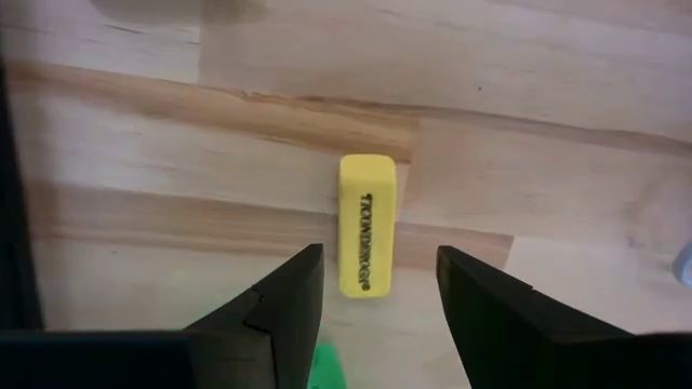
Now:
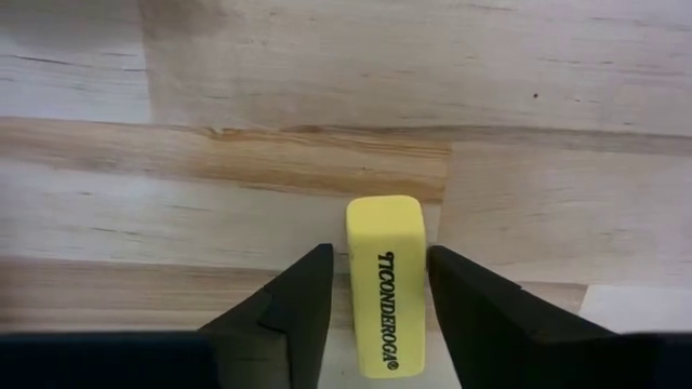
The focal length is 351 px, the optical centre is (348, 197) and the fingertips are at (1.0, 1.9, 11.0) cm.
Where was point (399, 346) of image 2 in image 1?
[371, 271]
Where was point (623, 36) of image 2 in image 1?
[539, 53]
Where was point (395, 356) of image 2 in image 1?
[368, 279]
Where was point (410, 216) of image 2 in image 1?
[386, 171]
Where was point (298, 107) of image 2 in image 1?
[310, 82]
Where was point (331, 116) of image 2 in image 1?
[334, 91]
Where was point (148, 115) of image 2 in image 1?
[196, 77]
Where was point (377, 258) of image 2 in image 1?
[360, 198]
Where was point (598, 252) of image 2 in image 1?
[522, 210]
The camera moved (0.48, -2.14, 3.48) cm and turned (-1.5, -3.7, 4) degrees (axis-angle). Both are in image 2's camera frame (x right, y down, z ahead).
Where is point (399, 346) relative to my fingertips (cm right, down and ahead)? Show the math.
Same point in image 1: (371, 271)
Lens distortion: small
With the camera's turn undone = (371, 271) rotated by (1.5, 3.7, -4) degrees = (399, 259)
Shift in y = 259 - 346 = -87 px
Pixels from centre = 259 - 197 = 62 px
Depth = (focal length * move down - pixels from centre * move ahead) / shift = (351 * (-2.14) - 62 * 3.48) / (-87) = (-751.14 - 215.76) / (-87) = -966.9 / (-87) = 11.1 cm
Right of the camera = (x - centre x) * depth / focal length = (399 - 348) * 11.1 / 351 = 1.6 cm
Down from the camera = (y - centre y) * depth / focal length = (346 - 197) * 11.1 / 351 = 4.7 cm
Offset = (right, down, depth) - fingertips = (1.6, 4.7, 11.1) - (1.0, 1.9, 11.0) = (0.6, 2.8, 0.1) cm
Is that point where the fingertips would close? no
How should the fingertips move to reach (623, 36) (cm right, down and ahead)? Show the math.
Same point in image 1: (539, 53)
Lens distortion: small
With the camera's turn undone = (539, 53) rotated by (1.5, 3.7, -4) degrees = (560, 22)
Shift in x = 560 - 623 = -63 px
Pixels from centre = 560 - 348 = 212 px
Depth = (focal length * move right - pixels from centre * move ahead) / shift = (351 * 0.48 - 212 * 3.48) / (-63) = (168.48 - 737.76) / (-63) = -569.28 / (-63) = 9.0 cm
Right of the camera = (x - centre x) * depth / focal length = (623 - 348) * 9.0 / 351 = 7.1 cm
Down from the camera = (y - centre y) * depth / focal length = (36 - 197) * 9.0 / 351 = -4.1 cm
Offset = (right, down, depth) - fingertips = (7.1, -4.1, 9.0) - (1.0, 1.9, 11.0) = (6.1, -6.0, -2.0) cm
Is that point where the fingertips would close? no
